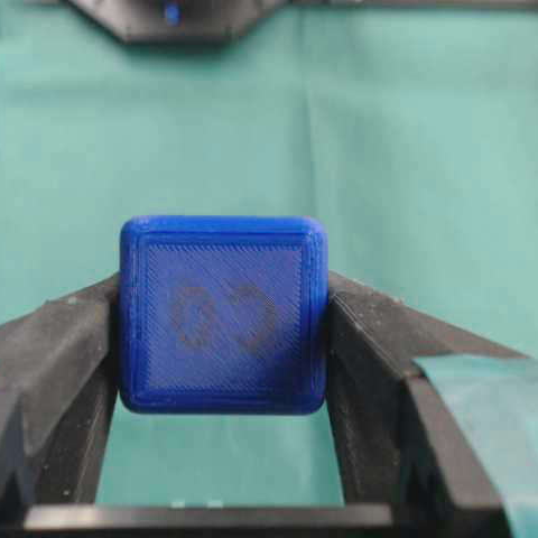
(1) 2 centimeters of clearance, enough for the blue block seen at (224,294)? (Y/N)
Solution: N.
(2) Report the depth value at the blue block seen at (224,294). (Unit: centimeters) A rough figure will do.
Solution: 14
